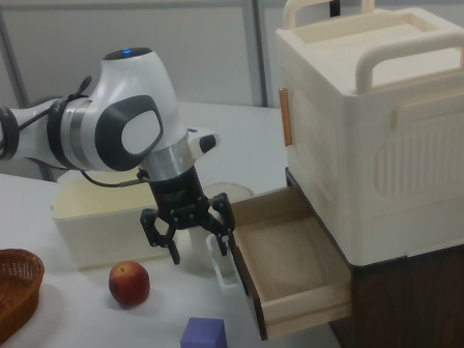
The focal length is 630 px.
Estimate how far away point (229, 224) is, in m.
0.984
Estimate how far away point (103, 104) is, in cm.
78.7
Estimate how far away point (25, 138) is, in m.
0.810
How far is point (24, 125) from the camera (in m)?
0.807
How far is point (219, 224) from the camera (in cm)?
100.8
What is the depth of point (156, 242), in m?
1.008
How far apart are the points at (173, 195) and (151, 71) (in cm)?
18.4
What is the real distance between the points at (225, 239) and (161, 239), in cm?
10.4
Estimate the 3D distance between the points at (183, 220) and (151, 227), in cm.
5.4
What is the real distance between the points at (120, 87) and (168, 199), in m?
0.191
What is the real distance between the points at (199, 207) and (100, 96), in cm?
24.3
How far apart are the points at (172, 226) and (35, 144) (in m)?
0.247
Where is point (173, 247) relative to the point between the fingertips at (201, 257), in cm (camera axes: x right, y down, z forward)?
-4.5, -1.7, -1.3
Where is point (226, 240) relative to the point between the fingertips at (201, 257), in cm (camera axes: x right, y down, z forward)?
4.2, -2.7, -2.6
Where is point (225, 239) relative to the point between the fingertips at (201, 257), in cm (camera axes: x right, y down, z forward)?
4.0, -2.9, -3.0
